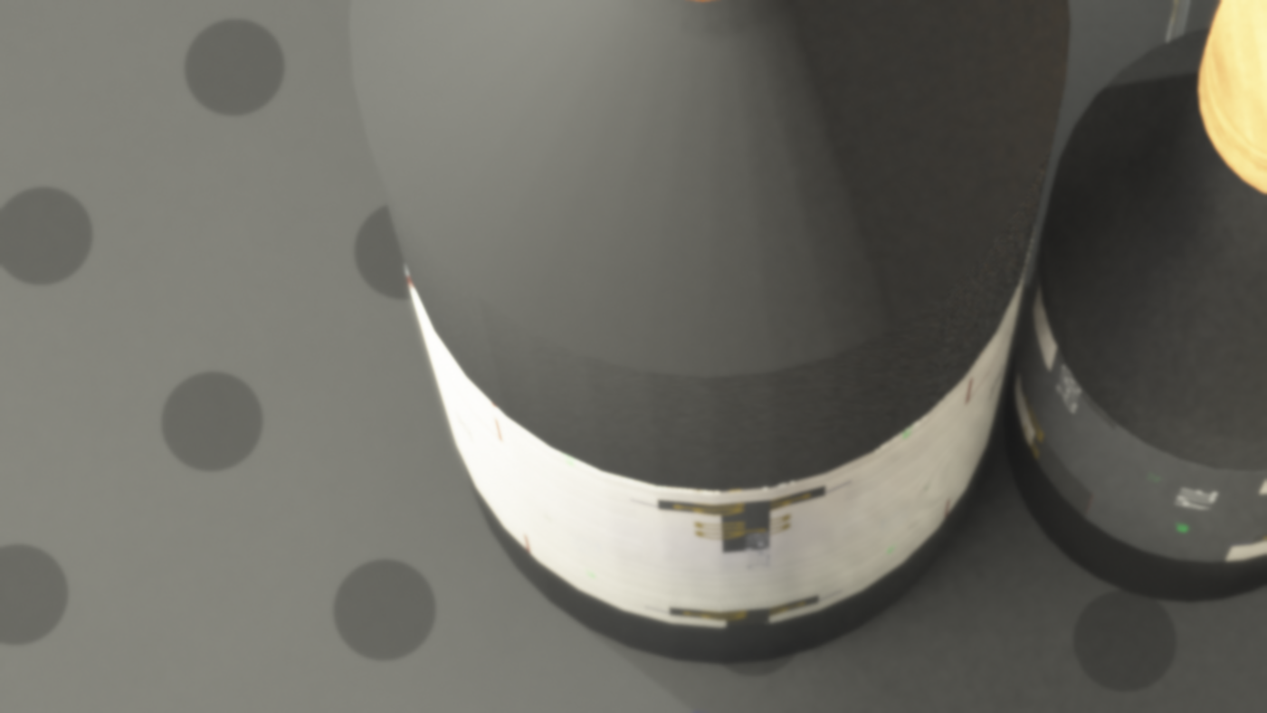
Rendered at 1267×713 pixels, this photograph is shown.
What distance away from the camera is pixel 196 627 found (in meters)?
0.870

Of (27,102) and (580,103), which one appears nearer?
(580,103)

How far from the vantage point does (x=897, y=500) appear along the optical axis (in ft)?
2.518

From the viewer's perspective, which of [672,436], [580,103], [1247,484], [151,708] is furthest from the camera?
[151,708]

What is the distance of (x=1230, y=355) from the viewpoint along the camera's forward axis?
0.715 metres

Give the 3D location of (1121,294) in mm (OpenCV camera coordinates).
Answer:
(66, -8, 721)

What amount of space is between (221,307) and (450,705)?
0.252 feet

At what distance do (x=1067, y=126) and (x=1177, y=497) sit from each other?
119 mm

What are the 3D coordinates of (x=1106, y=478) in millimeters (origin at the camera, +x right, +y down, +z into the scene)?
(70, 18, 793)

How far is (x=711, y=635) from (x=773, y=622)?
1.4 centimetres

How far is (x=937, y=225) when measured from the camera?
24.90 inches

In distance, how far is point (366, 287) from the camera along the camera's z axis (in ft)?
2.890

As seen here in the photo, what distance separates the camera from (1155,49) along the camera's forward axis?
2.434 ft

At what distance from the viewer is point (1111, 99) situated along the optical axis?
0.734m

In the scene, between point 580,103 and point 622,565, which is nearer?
point 580,103

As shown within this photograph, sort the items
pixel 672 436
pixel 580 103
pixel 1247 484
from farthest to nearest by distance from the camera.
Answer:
pixel 1247 484, pixel 672 436, pixel 580 103

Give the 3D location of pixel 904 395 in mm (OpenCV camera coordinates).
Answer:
(35, 5, 690)

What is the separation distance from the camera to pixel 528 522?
0.799 metres

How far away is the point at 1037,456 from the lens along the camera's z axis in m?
0.830

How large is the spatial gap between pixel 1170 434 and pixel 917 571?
0.393 ft

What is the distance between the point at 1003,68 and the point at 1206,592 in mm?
242

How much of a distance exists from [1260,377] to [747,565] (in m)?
0.092
